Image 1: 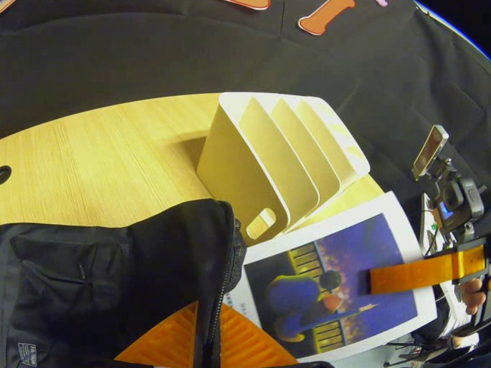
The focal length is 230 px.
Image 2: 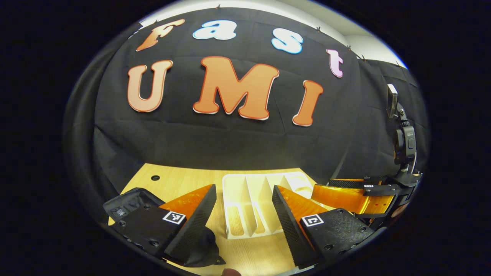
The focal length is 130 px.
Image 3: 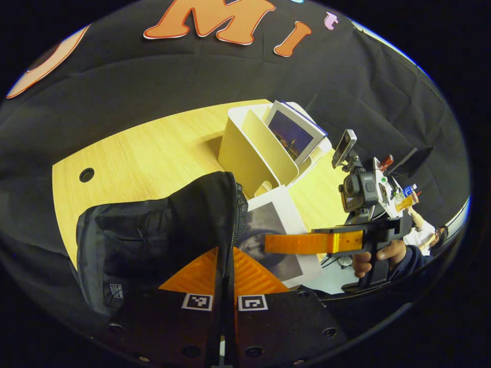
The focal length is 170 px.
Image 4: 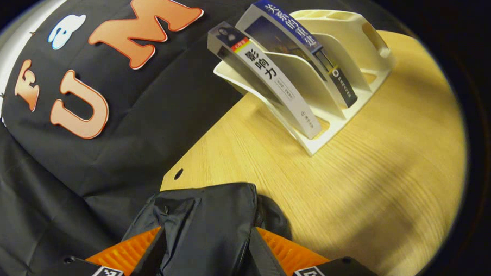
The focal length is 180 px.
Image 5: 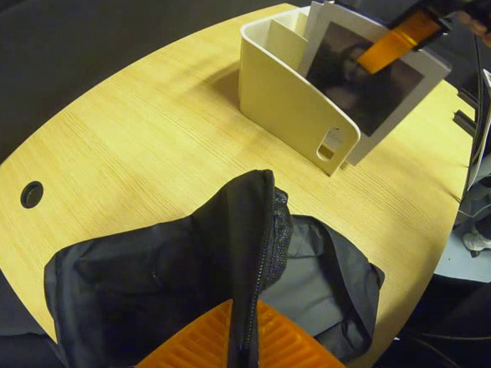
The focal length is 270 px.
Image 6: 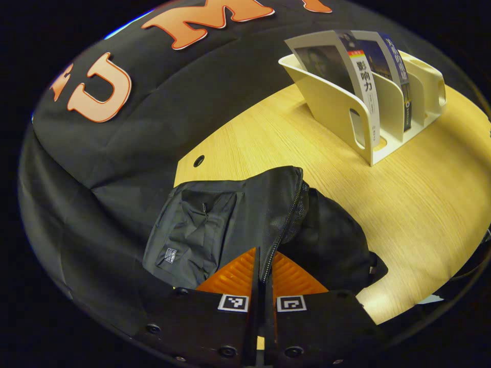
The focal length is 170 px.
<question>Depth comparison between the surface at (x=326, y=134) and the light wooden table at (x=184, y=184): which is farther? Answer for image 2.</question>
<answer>surface at (x=326, y=134)</answer>
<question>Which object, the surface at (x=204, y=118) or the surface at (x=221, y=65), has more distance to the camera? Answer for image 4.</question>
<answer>surface at (x=204, y=118)</answer>
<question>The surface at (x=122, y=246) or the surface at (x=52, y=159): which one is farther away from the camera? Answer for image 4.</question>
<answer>surface at (x=52, y=159)</answer>
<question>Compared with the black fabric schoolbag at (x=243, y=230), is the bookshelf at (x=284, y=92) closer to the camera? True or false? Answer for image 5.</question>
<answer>False.</answer>
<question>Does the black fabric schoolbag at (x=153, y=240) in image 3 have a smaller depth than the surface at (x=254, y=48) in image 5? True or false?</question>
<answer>True.</answer>
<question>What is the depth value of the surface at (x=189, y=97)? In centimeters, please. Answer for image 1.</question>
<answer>63.9</answer>
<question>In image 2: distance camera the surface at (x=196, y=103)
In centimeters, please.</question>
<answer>52.1</answer>
